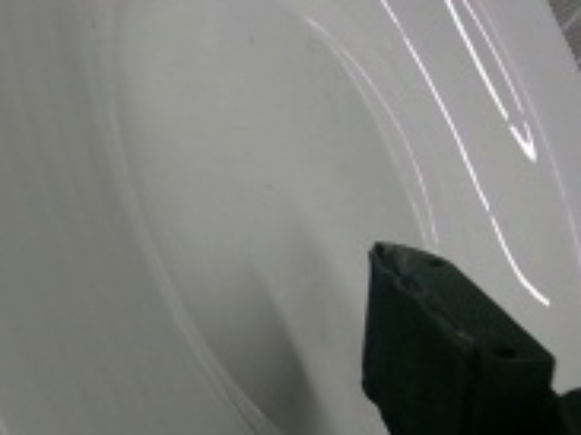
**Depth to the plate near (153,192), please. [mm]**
122 millimeters

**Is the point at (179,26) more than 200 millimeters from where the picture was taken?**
No

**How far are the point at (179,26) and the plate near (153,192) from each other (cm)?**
3.6 centimeters

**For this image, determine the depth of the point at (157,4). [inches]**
5.2 inches

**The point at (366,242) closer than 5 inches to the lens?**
No

